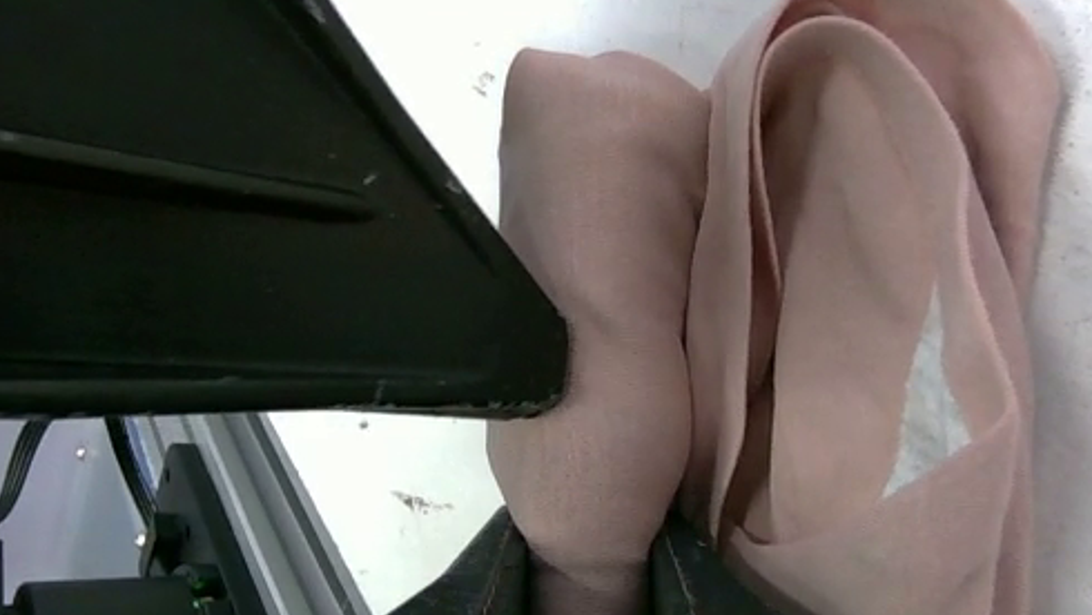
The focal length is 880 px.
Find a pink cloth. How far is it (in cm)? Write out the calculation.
Position in the image: (783, 257)
Edge pixels: (563, 310), (1021, 328)
Apparent span = √((1021 - 563)² + (328 - 310)²) = 458 px
True span ≈ 6.0 cm
Distance = focal length · true span / apparent span = 880 · 6.0 / 458 = 11.5 cm
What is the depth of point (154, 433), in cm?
42.0
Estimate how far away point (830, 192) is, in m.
0.119
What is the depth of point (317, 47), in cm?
9.9
